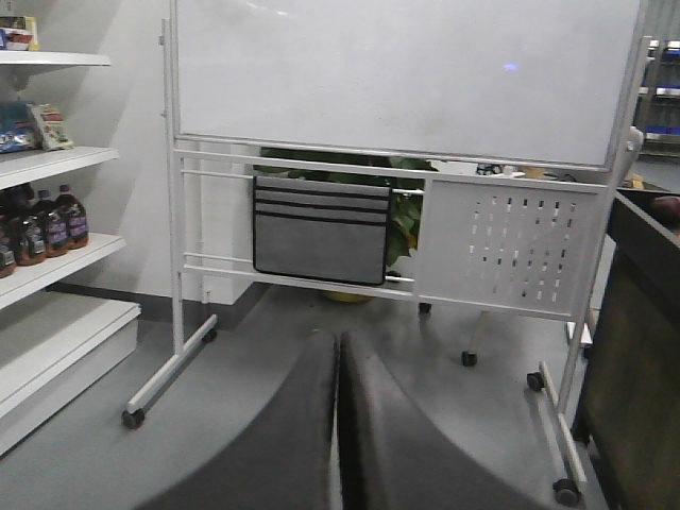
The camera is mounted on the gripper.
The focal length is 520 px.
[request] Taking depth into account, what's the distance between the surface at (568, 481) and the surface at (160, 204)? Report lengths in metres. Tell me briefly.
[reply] I get 1.58 m.
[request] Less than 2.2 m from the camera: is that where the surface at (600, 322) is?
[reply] yes
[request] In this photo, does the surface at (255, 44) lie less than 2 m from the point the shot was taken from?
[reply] yes
